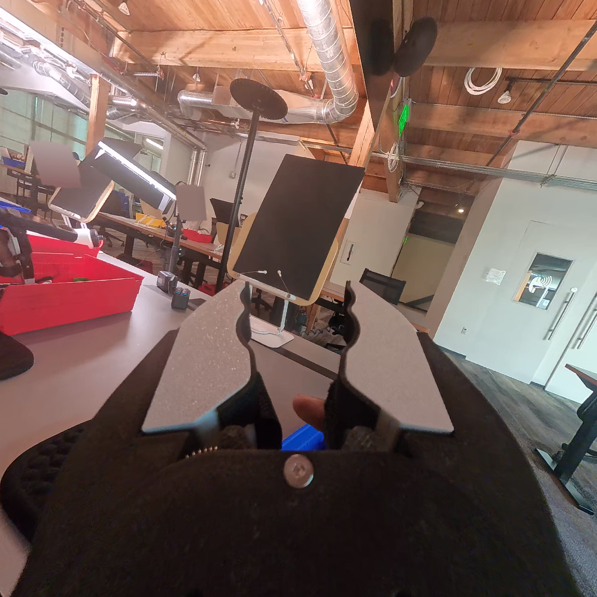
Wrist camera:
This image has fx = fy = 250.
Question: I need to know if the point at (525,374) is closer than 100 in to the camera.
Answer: nope

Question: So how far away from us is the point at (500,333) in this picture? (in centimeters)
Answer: 407.0 cm

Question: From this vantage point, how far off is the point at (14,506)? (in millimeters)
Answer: 228 mm

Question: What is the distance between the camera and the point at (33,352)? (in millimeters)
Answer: 438 mm

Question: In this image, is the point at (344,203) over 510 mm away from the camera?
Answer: yep

